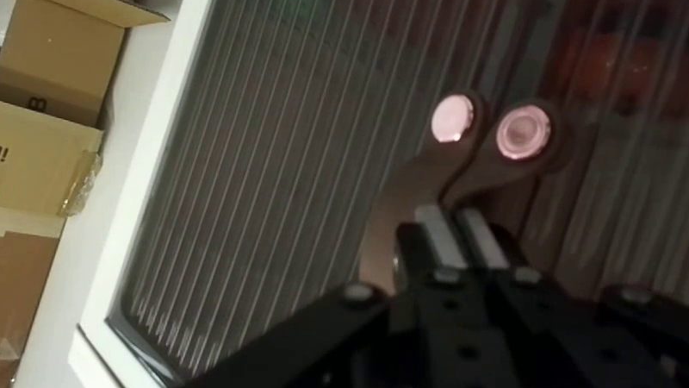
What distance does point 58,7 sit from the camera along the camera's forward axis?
96.6cm

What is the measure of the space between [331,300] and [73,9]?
0.997 metres

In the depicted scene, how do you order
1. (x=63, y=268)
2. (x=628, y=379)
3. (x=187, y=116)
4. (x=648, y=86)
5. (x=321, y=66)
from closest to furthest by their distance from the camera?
(x=628, y=379)
(x=648, y=86)
(x=321, y=66)
(x=187, y=116)
(x=63, y=268)

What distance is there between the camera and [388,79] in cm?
20.1

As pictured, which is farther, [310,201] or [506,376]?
[310,201]

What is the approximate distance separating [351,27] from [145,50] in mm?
859

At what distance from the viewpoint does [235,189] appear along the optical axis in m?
0.257

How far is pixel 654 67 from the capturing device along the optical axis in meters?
0.143

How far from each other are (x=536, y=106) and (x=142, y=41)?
0.961 meters

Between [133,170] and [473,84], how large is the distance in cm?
21.6

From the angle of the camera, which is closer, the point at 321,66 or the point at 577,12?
the point at 577,12

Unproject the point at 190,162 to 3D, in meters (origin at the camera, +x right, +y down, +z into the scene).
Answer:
(-0.071, -0.015, 0.289)

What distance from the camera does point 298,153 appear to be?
0.750 ft

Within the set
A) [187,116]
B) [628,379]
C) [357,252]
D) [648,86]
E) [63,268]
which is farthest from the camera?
[63,268]

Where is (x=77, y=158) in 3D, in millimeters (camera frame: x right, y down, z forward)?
(-432, -58, 1015)

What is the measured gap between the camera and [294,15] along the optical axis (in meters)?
0.244

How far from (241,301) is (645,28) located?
0.541ft

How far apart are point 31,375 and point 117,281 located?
2.899 feet

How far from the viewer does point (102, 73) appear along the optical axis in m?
1.031

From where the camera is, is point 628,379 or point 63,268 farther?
point 63,268

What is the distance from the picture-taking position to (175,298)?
0.280 m

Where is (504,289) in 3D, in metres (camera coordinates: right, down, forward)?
(0.031, 0.019, 0.126)

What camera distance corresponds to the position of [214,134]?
0.277 meters
